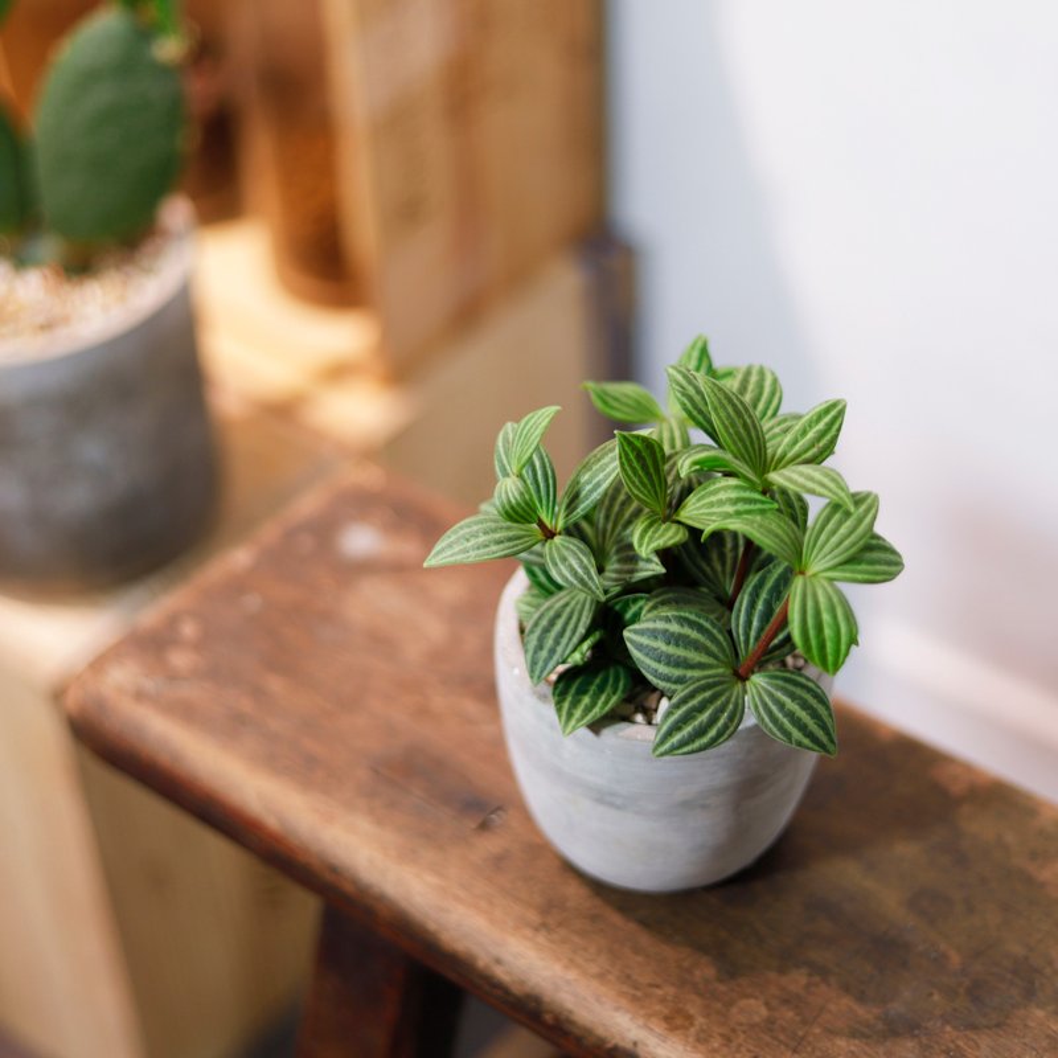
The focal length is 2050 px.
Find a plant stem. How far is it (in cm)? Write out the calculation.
Location: (765, 640)
Edge pixels: (739, 679), (788, 595)
Size in pixels = √((788 − 739)² + (679 − 595)²) = 97 px
Physical size ≈ 3.1 cm
Depth = focal length × physical size ÷ size in pixels = 2050 × 3.1 ÷ 97 = 65.5 cm
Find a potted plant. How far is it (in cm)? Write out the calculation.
Location: (672, 619)
Edge pixels: (636, 885), (704, 341)
Size in pixels = √((704 − 636)² + (885 − 341)²) = 548 px
Physical size ≈ 18.1 cm
Depth = focal length × physical size ÷ size in pixels = 2050 × 18.1 ÷ 548 = 67.7 cm
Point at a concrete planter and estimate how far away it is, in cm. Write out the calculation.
Location: (640, 787)
Edge pixels: (503, 724), (770, 843)
Size in pixels = √((770 − 503)² + (843 − 724)²) = 292 px
Physical size ≈ 10.1 cm
Depth = focal length × physical size ÷ size in pixels = 2050 × 10.1 ÷ 292 = 70.9 cm
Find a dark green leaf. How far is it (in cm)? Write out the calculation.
Location: (482, 541)
Edge pixels: (430, 552), (538, 530)
Size in pixels = √((538 − 430)² + (552 − 530)²) = 110 px
Physical size ≈ 3.6 cm
Depth = focal length × physical size ÷ size in pixels = 2050 × 3.6 ÷ 110 = 67.1 cm
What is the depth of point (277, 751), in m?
0.81
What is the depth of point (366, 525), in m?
0.93
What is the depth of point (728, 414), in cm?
64.6
